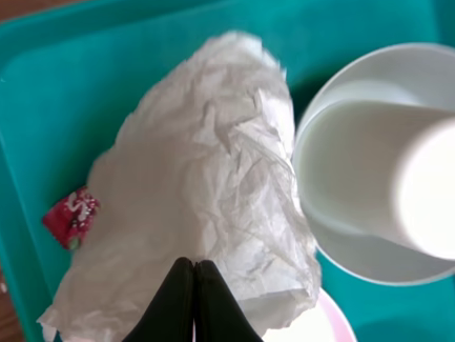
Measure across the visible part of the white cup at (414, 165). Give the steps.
True size ≈ 5.7 cm
Endpoints: (399, 245), (426, 107)
Size in pixels = √((426 − 399)² + (245 − 107)²) = 141 px
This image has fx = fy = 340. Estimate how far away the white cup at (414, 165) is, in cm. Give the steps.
Depth = focal length × true size ÷ size in pixels = 340 × 5.7 ÷ 141 = 13.7 cm
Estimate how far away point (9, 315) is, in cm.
21.9
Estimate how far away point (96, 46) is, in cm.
20.3
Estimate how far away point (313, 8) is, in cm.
20.6
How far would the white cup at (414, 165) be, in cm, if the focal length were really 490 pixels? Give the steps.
Depth = focal length × true size ÷ size in pixels = 490 × 5.7 ÷ 141 = 19.8 cm
